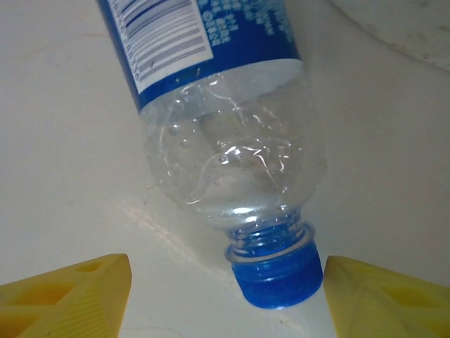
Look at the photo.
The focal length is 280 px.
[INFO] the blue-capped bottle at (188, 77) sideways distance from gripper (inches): left by 0.4
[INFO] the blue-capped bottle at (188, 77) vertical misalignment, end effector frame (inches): up by 2.4
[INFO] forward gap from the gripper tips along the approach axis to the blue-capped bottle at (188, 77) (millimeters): 8
